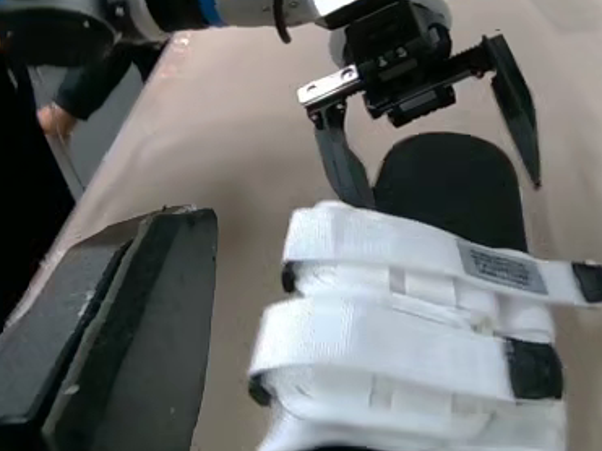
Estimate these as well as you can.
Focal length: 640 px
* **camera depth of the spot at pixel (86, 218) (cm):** 38.9
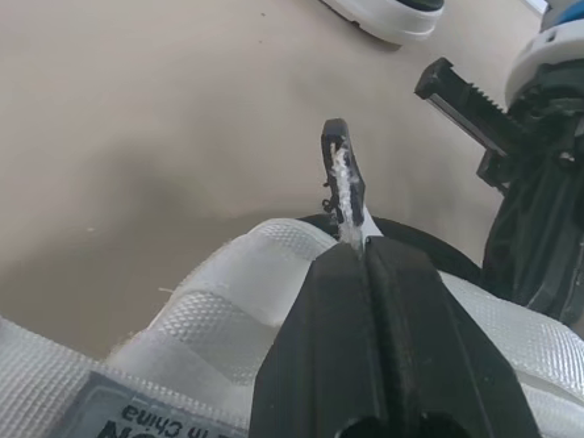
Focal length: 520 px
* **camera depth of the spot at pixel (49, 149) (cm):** 14.4
